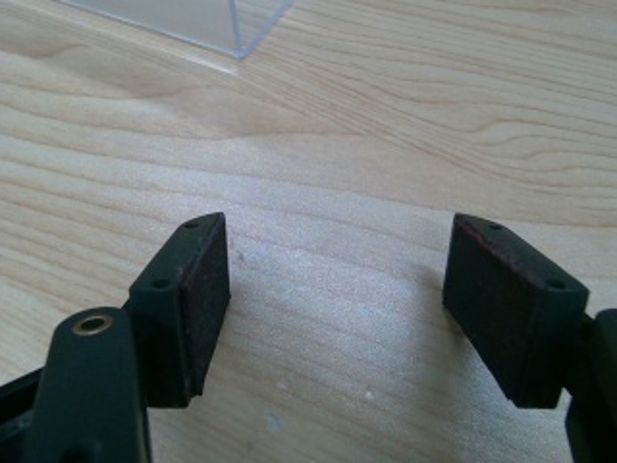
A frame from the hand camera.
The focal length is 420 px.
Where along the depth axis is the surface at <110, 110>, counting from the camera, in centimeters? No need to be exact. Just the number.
14
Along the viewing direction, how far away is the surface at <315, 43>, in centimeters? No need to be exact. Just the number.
16
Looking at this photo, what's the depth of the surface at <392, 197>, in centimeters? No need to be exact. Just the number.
12
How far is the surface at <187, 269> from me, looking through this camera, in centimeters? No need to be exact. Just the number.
7
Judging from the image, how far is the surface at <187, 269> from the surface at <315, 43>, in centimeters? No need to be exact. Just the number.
12
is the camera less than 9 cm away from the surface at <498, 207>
no
